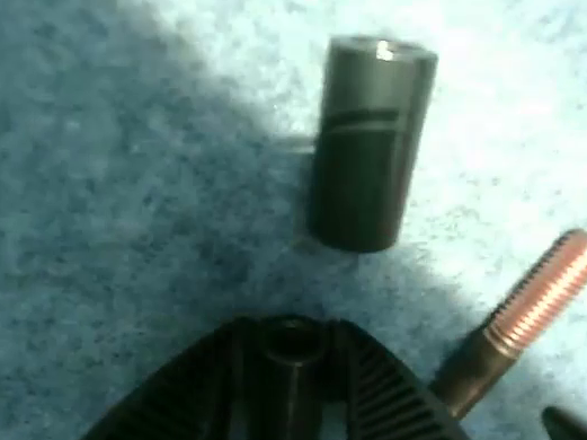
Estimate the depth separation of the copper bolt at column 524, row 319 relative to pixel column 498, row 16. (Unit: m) Approximately 0.021 meters
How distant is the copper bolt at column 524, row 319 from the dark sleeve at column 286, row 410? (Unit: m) Approximately 0.054 meters
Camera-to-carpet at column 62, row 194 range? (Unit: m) Approximately 0.104 meters
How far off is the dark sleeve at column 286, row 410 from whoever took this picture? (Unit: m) Approximately 0.107 meters
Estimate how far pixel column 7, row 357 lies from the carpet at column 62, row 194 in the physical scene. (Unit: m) Approximately 0.051 meters
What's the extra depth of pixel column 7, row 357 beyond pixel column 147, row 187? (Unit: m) Approximately 0.023 meters
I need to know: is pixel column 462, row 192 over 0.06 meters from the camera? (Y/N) Y
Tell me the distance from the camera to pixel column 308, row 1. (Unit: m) Approximately 0.086 meters
